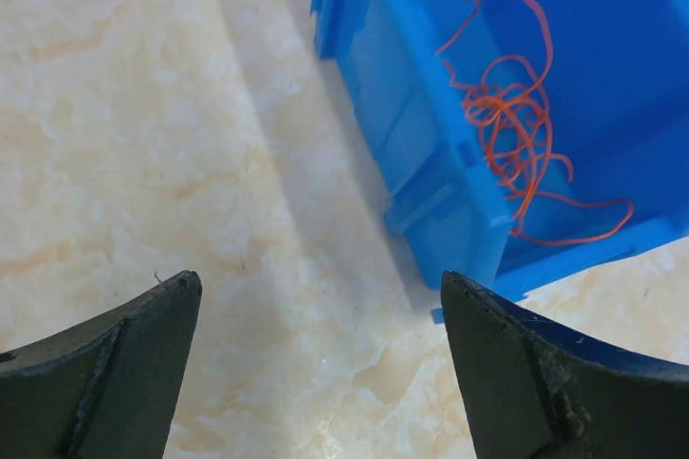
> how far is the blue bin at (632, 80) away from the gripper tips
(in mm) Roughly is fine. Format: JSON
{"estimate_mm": 215}
